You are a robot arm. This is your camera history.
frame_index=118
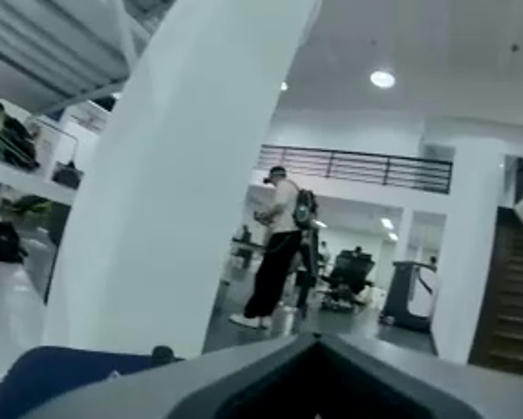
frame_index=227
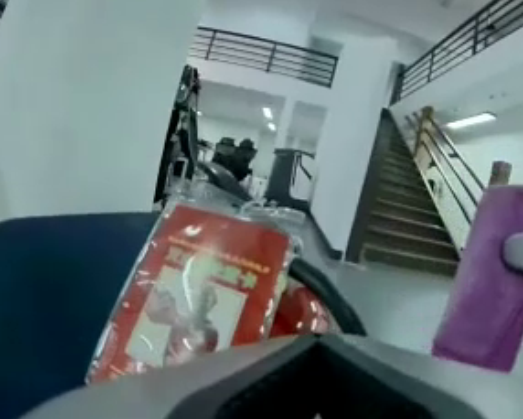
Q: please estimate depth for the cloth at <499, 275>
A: 0.15 m.
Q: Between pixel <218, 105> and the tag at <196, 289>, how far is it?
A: 6.09 m.
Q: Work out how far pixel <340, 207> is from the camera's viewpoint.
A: 2.58 m.
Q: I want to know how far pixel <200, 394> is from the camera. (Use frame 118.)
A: 0.07 m.
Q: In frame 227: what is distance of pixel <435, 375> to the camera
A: 0.06 m.
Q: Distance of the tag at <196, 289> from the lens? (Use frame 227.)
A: 0.16 m.
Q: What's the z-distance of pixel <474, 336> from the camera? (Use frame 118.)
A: 1.46 m.
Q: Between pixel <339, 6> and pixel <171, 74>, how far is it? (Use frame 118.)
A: 5.07 m.
